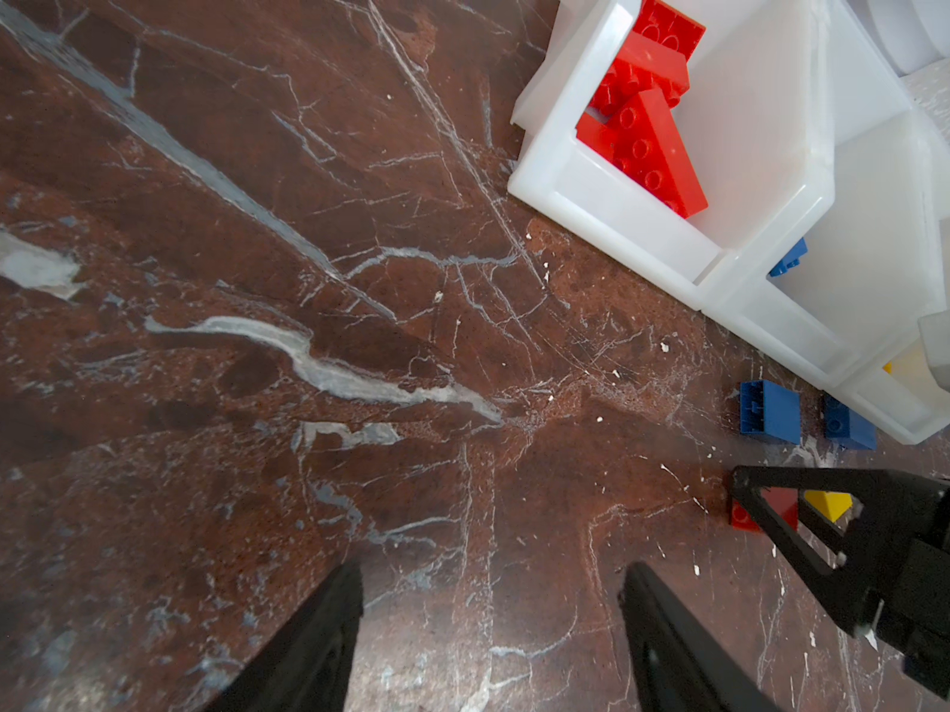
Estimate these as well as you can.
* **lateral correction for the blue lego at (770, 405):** right
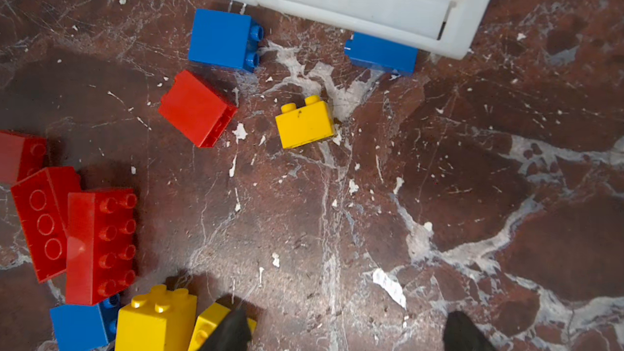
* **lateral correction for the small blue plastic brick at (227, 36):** left
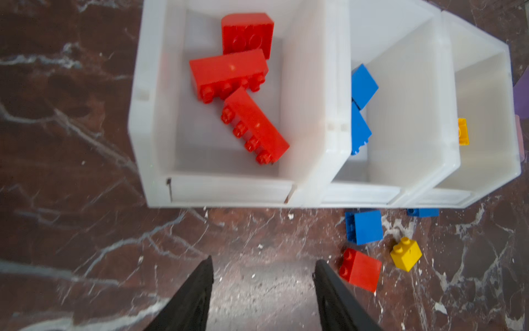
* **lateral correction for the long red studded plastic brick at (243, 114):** left
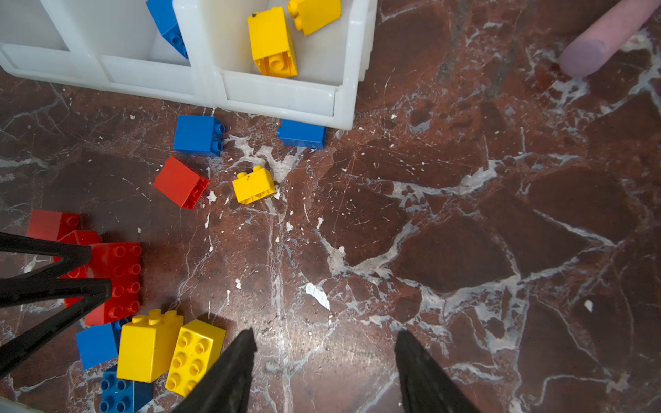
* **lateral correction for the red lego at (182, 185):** left
